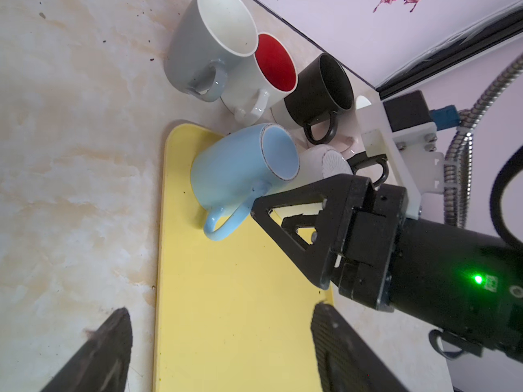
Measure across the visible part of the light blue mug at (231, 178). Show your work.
True size ≈ 12.1 cm
Edges: (201, 205), (286, 131)
Size in the image = sqrt((286 - 201)^2 + (205 - 131)^2) = 113 px
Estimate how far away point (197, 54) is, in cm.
28.4
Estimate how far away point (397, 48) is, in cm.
72.9
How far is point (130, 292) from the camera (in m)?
0.248
